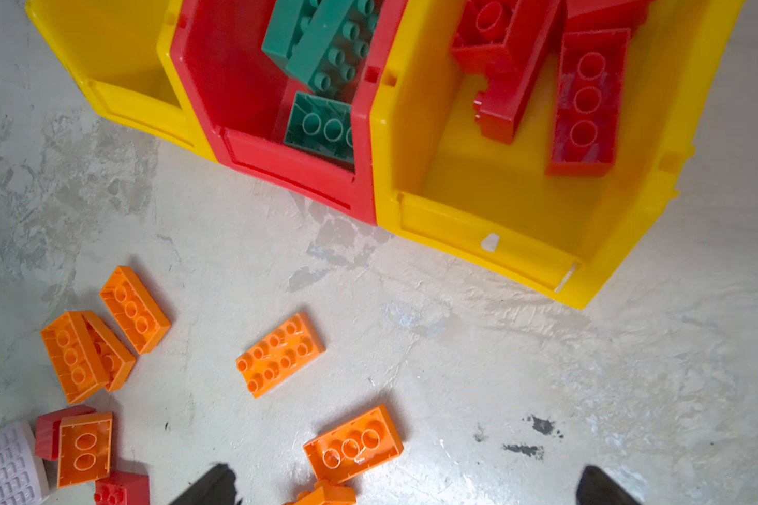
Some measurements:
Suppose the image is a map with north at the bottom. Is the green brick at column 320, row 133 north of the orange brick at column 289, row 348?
no
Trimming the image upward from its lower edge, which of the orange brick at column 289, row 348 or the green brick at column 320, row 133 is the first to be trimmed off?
the orange brick
